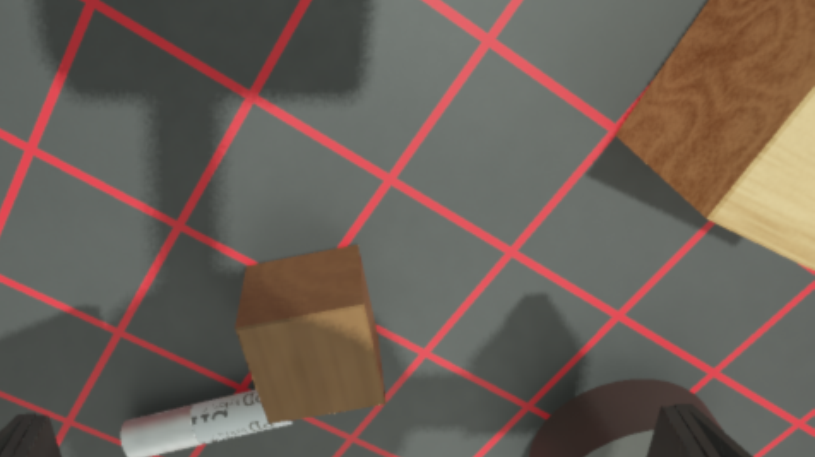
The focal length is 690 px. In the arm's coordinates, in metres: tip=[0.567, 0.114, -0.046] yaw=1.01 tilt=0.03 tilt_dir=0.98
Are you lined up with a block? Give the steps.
Block: pixel (310, 336)
Spot straight below the gripper: (347, 350)
Error right in the image ≈ -0.007 m
Error up in the image ≈ 0.004 m
Image right, in the arm's axes = (cos(yaw), sin(yaw)) = (cos(1.01), sin(1.01)) = (0.532, 0.847)
Image up, in the arm's axes = (-sin(yaw), cos(yaw)) = (-0.847, 0.532)
Move = error right · image right + error up · image up = -0.007 · (0.532, 0.847) + 0.004 · (-0.847, 0.532) = (-0.007, -0.004) m
New position = tip + move = (0.567, 0.114) + (-0.007, -0.004) = (0.560, 0.110) m
Distance to move = √((-0.007)² + (-0.004)²) = 0.008 m
Lined up (within 0.02 m)? 0.008 < 0.02, so yes
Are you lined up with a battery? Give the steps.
Battery: pixel (194, 425)
Spot straight below the gripper: (347, 350)
Error right in the image ≈ -0.038 m
Error up in the image ≈ -0.035 m
Image right, in the arm's axes = (cos(yaw), sin(yaw)) = (cos(1.01), sin(1.01)) = (0.532, 0.847)
Image up, in the arm's axes = (-sin(yaw), cos(yaw)) = (-0.847, 0.532)
Move = error right · image right + error up · image up = -0.038 · (0.532, 0.847) + (-0.035) · (-0.847, 0.532) = (0.009, -0.051) m
New position = tip + move = (0.567, 0.114) + (0.009, -0.051) = (0.576, 0.063) m
Distance to move = √(0.009² + (-0.051)²) = 0.052 m
Lined up (within 0.02 m)? 0.052 ≥ 0.02, so no
